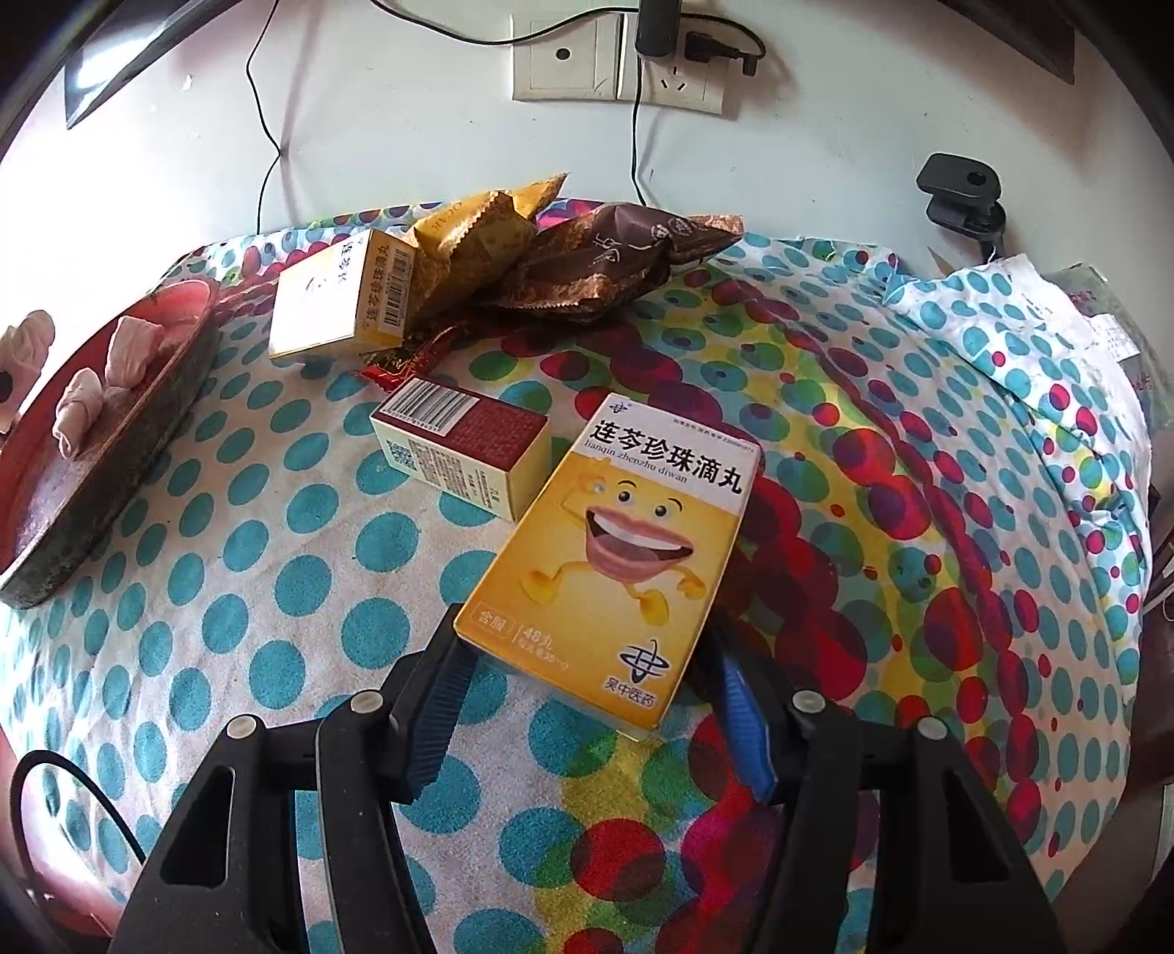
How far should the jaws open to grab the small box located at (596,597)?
5.1 cm

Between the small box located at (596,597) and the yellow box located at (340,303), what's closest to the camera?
the small box

